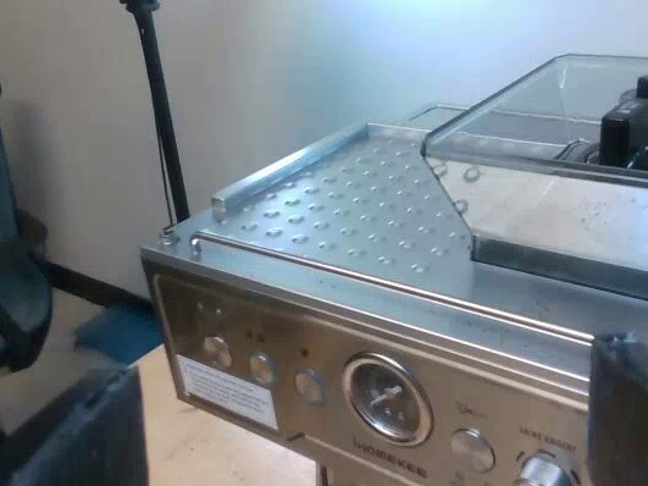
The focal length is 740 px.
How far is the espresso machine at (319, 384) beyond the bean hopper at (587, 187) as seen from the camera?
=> roughly 5.7 centimeters
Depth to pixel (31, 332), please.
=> roughly 155.2 centimeters
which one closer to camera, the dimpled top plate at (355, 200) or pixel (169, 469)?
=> the dimpled top plate at (355, 200)
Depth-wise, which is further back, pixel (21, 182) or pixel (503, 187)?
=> pixel (21, 182)
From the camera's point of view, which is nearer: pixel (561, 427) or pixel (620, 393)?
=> pixel (620, 393)
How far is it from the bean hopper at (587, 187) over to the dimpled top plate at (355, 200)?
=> roughly 16.3 centimeters
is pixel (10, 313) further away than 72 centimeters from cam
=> yes
